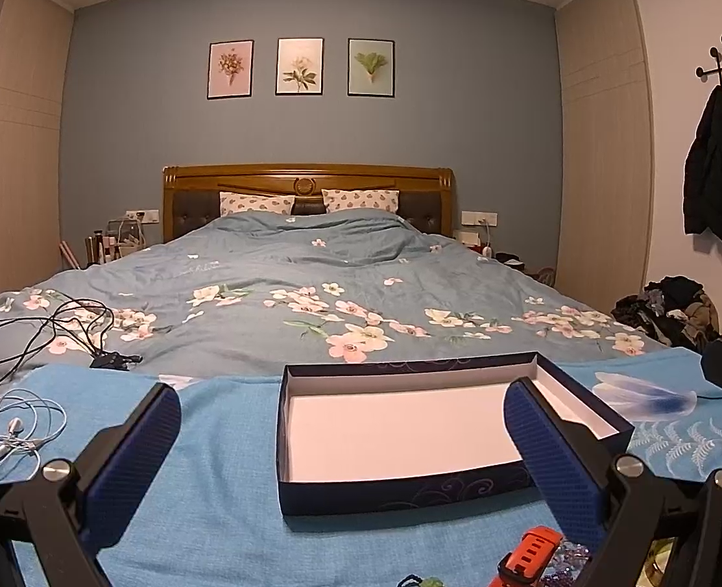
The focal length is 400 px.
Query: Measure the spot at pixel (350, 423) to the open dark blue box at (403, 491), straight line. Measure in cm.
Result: 12.3 centimeters
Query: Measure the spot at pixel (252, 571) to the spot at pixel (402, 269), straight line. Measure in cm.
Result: 130.4 centimeters
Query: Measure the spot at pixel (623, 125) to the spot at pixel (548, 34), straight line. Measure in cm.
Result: 104.1 centimeters
